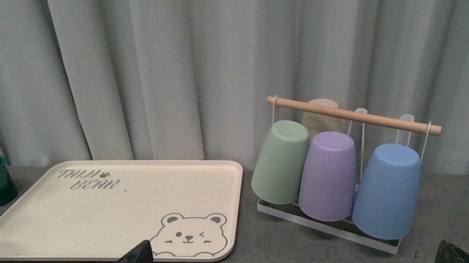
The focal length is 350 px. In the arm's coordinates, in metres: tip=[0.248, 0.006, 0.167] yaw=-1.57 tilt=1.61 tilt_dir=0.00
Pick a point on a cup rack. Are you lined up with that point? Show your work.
Cup rack: pixel (352, 116)
Where the gripper would land, going straight down: below the picture
Offset right in the picture ≈ 0.123 m
Offset up in the picture ≈ 0.401 m
Picture right, in the arm's axes = (cos(yaw), sin(yaw)) = (cos(-1.57), sin(-1.57)) = (0.001, -1.000)
Picture up, in the arm's axes = (-sin(yaw), cos(yaw)) = (1.000, 0.001)
Move = offset right * picture right + offset up * picture up = 0.123 * (0.001, -1.000) + 0.401 * (1.000, 0.001) = (0.401, -0.123) m
Goal = tip + move = (0.248, 0.006) + (0.401, -0.123) = (0.649, -0.117) m
Distance to move = sqrt(0.401^2 + (-0.123)^2) = 0.419 m
Lined up (within 0.02 m)? 0.419 >= 0.02, so no
